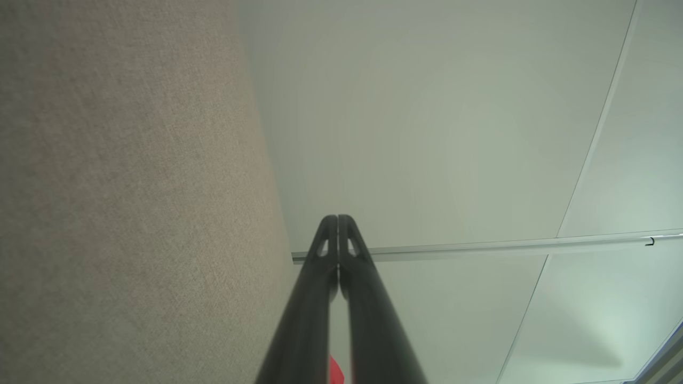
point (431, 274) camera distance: 101 centimetres
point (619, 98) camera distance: 65 centimetres
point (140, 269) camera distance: 17 centimetres
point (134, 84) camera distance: 17 centimetres
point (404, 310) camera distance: 111 centimetres
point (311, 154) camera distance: 78 centimetres
